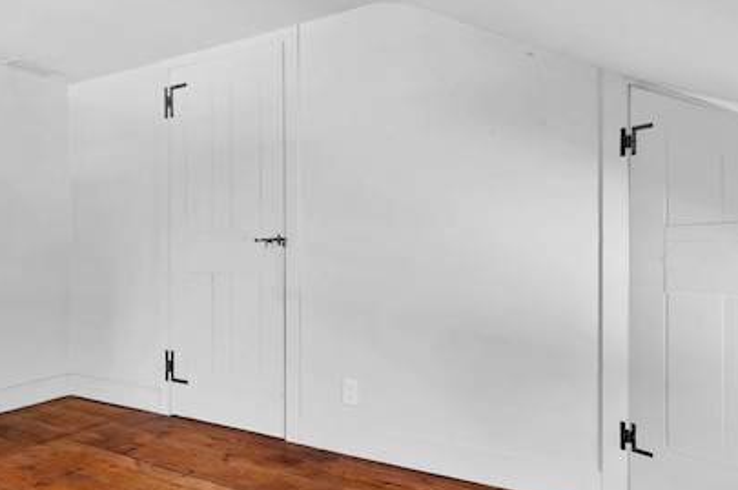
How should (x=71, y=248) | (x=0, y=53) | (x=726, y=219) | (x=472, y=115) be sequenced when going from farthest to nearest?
(x=71, y=248), (x=0, y=53), (x=472, y=115), (x=726, y=219)

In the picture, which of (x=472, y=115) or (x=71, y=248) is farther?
(x=71, y=248)

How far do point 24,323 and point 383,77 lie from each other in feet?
8.65

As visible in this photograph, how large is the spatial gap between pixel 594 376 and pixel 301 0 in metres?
2.01

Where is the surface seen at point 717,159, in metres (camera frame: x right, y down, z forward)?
(1.17, -0.29, 2.19)

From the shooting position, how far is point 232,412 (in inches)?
122

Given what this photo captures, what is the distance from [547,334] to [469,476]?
70 centimetres

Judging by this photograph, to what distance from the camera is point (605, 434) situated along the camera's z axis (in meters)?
2.37

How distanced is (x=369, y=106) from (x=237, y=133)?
0.79m

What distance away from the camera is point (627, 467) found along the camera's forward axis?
2.35 m

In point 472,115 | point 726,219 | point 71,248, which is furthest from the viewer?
point 71,248

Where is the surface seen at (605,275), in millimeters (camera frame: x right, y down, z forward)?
(889, 120, 2381)

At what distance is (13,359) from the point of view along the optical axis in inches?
130

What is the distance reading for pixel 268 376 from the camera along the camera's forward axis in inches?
118

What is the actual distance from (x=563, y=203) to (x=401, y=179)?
0.69 metres

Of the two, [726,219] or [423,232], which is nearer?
[726,219]

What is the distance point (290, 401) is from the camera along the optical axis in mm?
2926

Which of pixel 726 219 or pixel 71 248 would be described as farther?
pixel 71 248

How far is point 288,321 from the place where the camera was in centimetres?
294

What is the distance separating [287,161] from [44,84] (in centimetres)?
189

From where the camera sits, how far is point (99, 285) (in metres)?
3.58

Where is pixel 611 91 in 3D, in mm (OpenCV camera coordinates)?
(907, -585, 2388)

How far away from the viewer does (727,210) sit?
2.17 meters
